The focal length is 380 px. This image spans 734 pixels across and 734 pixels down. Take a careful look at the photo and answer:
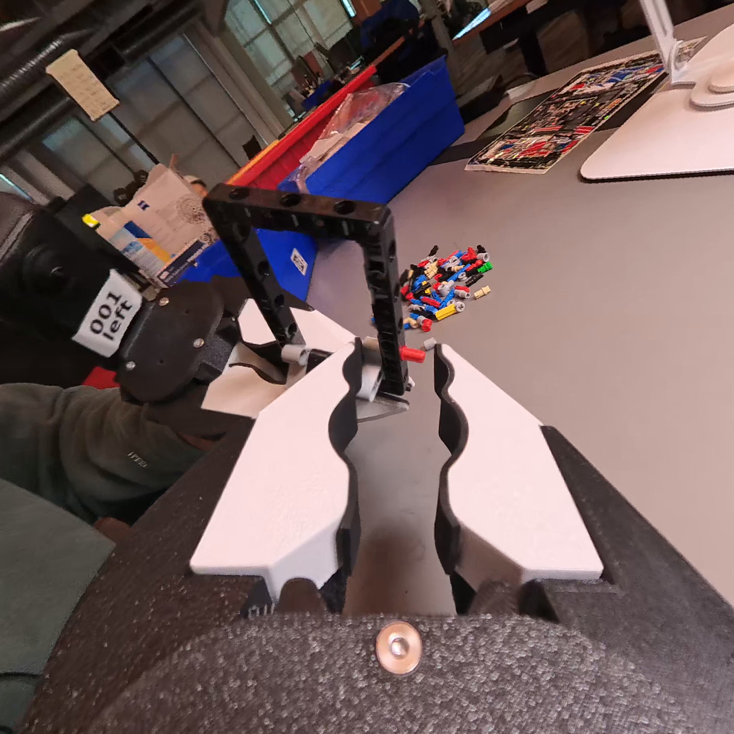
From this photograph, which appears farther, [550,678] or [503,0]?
[503,0]

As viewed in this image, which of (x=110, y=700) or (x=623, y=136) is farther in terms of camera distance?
(x=623, y=136)

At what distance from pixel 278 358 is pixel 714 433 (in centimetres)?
20.1

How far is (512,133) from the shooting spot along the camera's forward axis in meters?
0.487

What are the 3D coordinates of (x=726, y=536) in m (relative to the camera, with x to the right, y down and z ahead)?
(0.123, 0.058, 0.116)

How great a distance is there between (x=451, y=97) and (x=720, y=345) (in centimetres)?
58.9

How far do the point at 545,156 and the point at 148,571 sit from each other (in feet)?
1.544

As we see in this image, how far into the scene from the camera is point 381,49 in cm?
304.5

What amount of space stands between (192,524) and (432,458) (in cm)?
16.5

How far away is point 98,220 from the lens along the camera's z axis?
1.126 metres

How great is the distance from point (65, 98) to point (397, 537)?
743.6cm

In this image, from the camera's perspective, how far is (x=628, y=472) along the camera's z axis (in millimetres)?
148

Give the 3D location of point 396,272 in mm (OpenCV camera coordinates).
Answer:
(10, -29, 118)

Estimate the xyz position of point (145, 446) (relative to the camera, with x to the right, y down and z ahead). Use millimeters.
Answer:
(-179, 67, 331)

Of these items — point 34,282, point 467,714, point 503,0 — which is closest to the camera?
point 467,714

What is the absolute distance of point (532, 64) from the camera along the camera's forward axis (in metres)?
2.076

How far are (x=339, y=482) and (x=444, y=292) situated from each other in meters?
0.273

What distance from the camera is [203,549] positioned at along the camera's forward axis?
6.7 cm

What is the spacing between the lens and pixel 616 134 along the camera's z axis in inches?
12.83

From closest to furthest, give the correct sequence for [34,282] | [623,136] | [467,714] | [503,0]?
[467,714]
[34,282]
[623,136]
[503,0]

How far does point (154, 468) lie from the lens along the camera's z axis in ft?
1.128

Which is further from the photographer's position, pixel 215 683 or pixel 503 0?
pixel 503 0

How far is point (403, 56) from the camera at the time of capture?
3052mm
